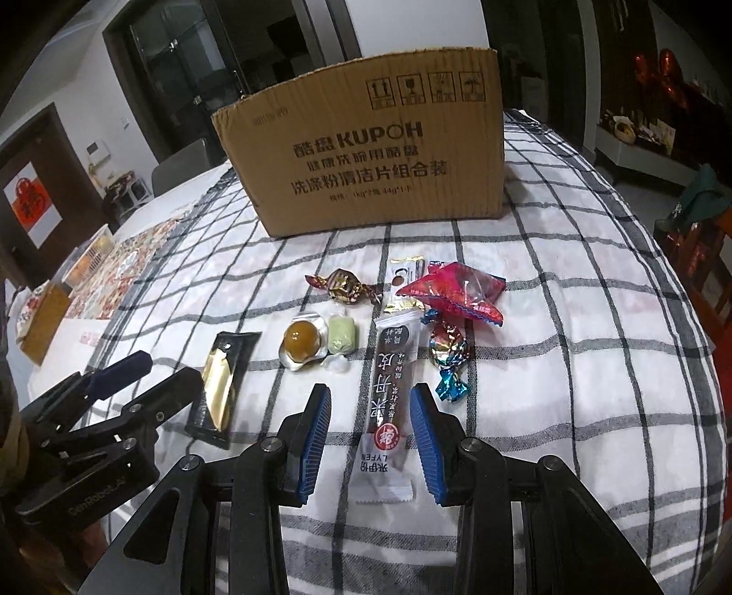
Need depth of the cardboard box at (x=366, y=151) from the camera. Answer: Its depth is about 193mm.
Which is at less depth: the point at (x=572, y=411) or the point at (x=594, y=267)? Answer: The nearer one is the point at (x=572, y=411).
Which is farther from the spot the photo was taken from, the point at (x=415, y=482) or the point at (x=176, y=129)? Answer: That's the point at (x=176, y=129).
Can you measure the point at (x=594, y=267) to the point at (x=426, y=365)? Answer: Roughly 162mm.
